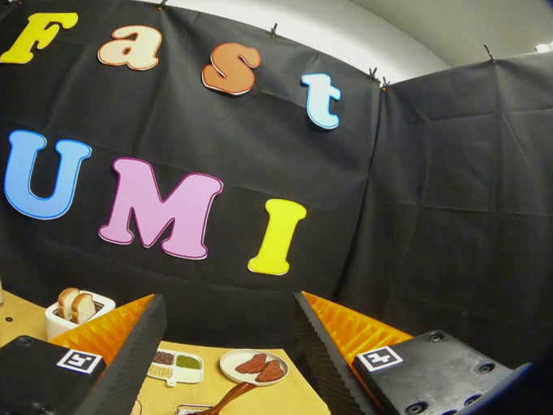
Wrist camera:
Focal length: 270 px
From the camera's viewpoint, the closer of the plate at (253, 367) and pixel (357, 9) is the plate at (253, 367).
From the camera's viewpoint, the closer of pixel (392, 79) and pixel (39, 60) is pixel (39, 60).
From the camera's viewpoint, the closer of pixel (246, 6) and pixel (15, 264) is pixel (15, 264).
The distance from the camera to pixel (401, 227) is 921 millimetres.
